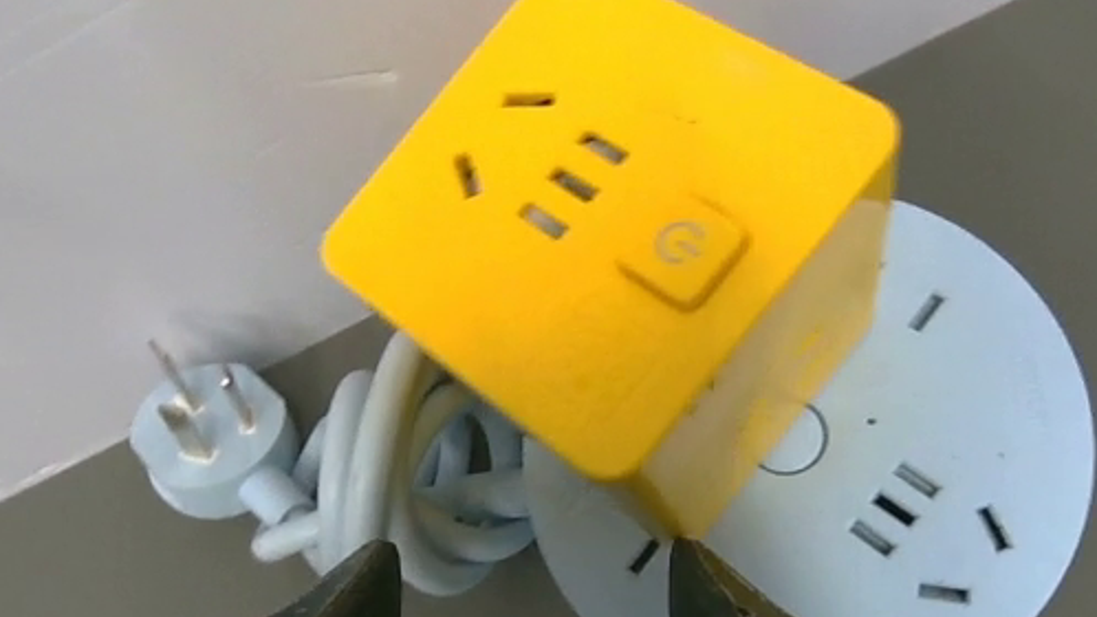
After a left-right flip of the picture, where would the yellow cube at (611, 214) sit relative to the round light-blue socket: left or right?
right
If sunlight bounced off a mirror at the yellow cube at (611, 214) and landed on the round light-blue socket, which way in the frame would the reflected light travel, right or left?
right
